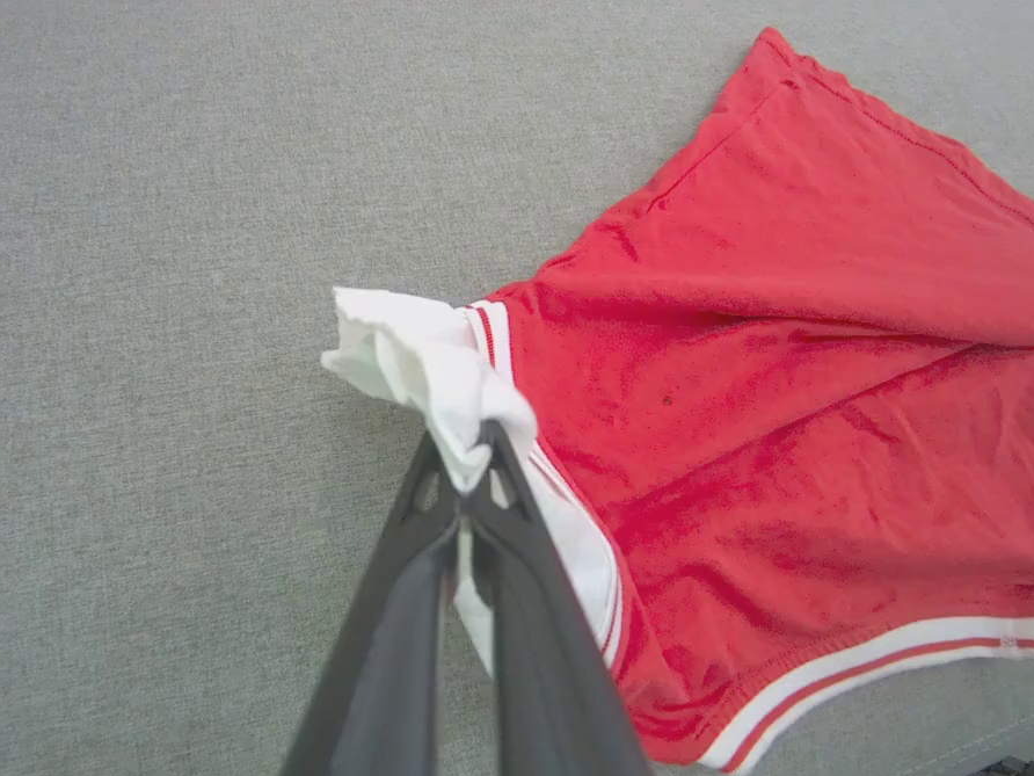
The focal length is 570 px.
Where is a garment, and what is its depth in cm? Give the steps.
Pixel: (847, 375)
Edge pixels: (622, 201), (1018, 658)
Size in the image = sqrt((1018 - 622)^2 + (658 - 201)^2) = 605 px
Actual size: about 24.7 cm
Depth = focal length * actual size / size in the image = 570 * 24.7 / 605 = 23.3 cm
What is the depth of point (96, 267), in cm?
22.5
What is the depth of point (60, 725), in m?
0.17
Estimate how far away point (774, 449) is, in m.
0.22
